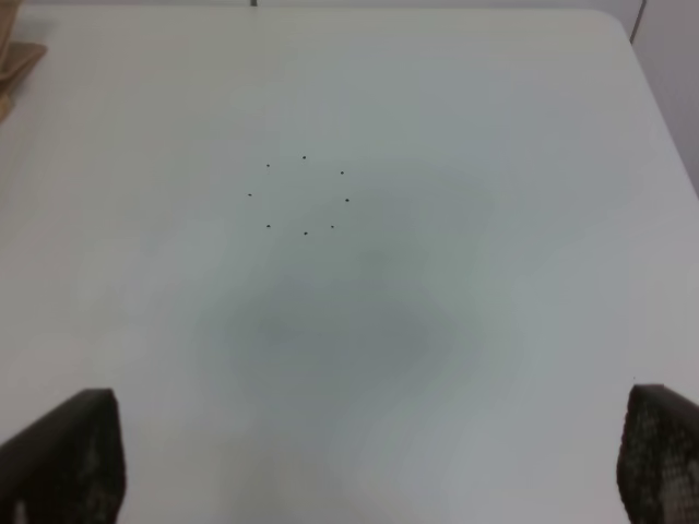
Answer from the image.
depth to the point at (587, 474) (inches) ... 14.1
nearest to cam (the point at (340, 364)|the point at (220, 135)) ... point at (340, 364)
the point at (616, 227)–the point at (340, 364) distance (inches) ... 9.0
